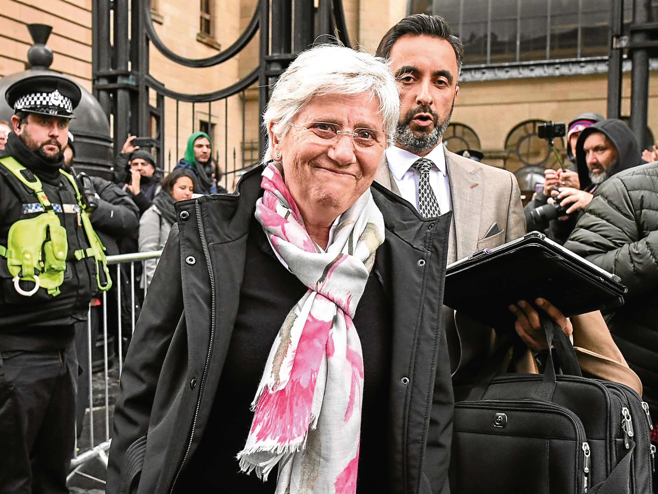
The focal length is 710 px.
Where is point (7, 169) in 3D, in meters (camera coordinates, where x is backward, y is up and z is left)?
(-3.75, 0.42, 1.72)

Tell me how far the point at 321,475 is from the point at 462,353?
0.68m

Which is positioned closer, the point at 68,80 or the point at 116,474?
the point at 116,474

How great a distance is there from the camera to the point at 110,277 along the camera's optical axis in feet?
16.7

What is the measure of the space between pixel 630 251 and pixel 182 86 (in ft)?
58.6

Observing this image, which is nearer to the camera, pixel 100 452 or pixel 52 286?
pixel 52 286

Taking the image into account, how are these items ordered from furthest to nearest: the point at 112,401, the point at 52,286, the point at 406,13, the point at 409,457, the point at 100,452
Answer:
the point at 406,13
the point at 112,401
the point at 100,452
the point at 52,286
the point at 409,457

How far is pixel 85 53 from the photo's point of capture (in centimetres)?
1795

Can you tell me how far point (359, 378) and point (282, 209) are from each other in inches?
19.7

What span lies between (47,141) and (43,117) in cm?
15

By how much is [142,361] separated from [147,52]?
544cm

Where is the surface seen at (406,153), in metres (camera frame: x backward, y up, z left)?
(-2.57, 0.34, -0.28)

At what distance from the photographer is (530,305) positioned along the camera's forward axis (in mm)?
2127

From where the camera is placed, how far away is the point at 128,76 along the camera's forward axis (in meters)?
6.61

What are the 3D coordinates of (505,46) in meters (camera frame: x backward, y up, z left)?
(-29.74, 8.39, -7.37)

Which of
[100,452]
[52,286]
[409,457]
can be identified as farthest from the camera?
[100,452]

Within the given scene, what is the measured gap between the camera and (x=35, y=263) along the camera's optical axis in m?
3.65

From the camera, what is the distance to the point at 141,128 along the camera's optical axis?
22.3 ft

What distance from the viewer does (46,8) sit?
1655 centimetres

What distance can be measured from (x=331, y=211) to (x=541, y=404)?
777mm

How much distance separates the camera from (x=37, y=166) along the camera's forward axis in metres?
3.88

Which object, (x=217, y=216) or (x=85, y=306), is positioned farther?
(x=85, y=306)

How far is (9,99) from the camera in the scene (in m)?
4.12
